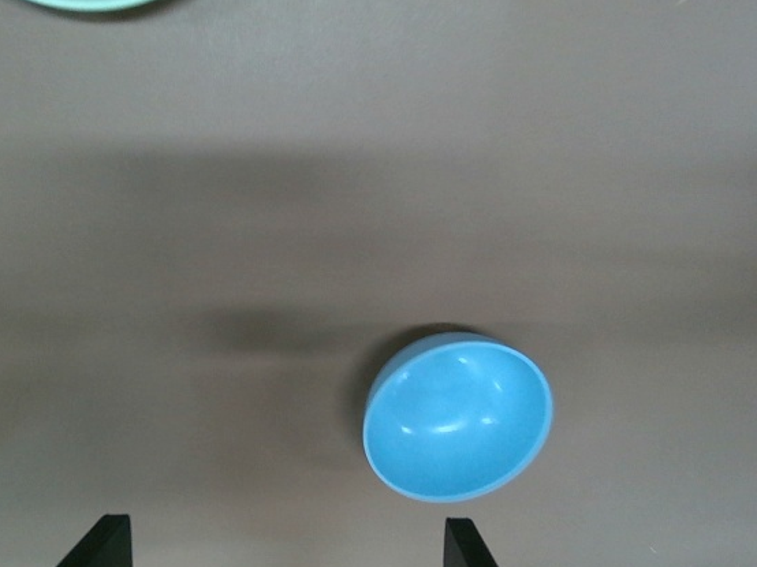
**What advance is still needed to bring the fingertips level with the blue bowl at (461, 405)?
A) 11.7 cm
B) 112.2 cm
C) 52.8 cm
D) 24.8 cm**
D) 24.8 cm

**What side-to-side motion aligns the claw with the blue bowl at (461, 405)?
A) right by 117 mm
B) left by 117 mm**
A) right by 117 mm

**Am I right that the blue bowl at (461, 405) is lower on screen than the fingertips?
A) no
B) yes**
A) no

